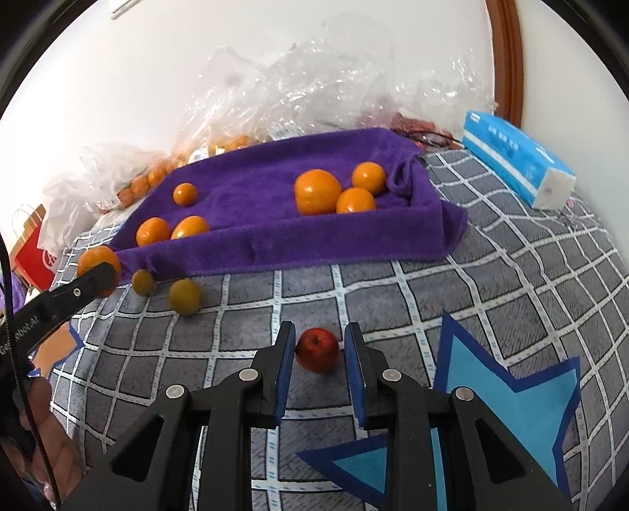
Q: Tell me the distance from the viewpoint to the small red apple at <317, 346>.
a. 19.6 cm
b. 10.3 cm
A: b. 10.3 cm
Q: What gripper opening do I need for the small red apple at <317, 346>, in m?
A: 0.020 m
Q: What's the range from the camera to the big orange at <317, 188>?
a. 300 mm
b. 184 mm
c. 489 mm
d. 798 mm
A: b. 184 mm
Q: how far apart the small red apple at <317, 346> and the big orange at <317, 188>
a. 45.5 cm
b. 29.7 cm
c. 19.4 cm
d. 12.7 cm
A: d. 12.7 cm
